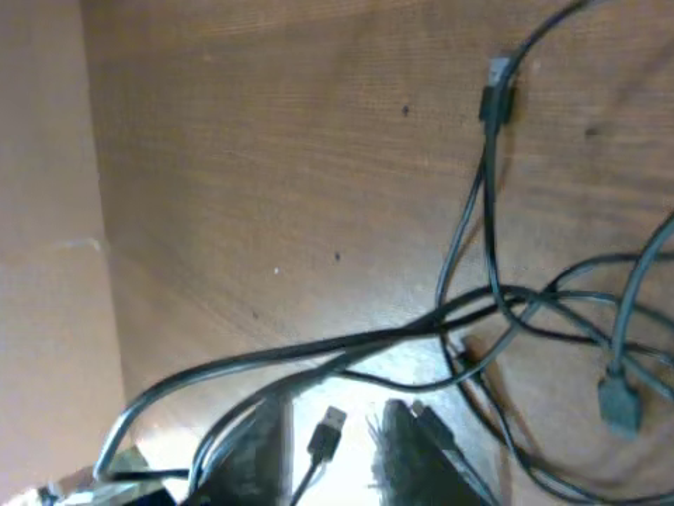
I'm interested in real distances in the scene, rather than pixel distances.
Q1. distance between the spot at pixel (115,356) and the spot at pixel (580,33)?
A1. about 84.2 centimeters

Q2. distance between the spot at pixel (167,179) and the spot at pixel (219,385)?
A2. about 24.3 centimeters

Q3. distance between the spot at pixel (499,107) and the spot at pixel (280,62)?
A3. about 18.4 centimeters

Q4. Could you estimate how far the spot at pixel (499,107) is from the camera?
A4. about 21.6 centimeters

Q5. Is the spot at pixel (280,62) or is the spot at pixel (96,423) the farther one from the camera?
A5. the spot at pixel (96,423)

Q6. Which object has the greater depth, the spot at pixel (115,356) or the spot at pixel (219,385)?
A6. the spot at pixel (115,356)

